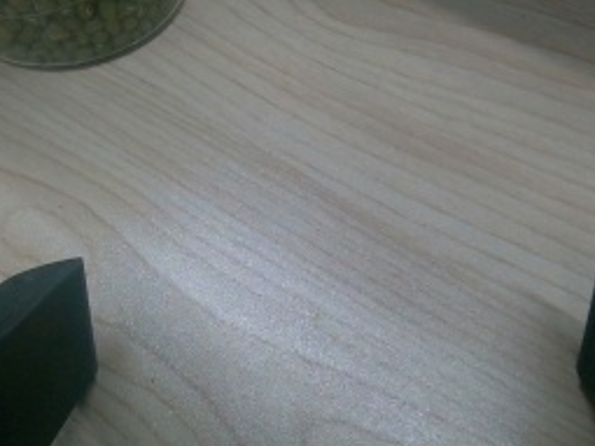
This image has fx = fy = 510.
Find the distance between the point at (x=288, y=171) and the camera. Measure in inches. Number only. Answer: 4
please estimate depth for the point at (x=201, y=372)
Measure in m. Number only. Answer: 0.08
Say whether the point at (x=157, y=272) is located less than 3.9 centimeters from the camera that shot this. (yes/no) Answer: no
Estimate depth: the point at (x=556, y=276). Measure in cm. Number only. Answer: 9
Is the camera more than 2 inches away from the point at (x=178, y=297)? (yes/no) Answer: yes
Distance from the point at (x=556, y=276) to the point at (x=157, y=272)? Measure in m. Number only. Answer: 0.07
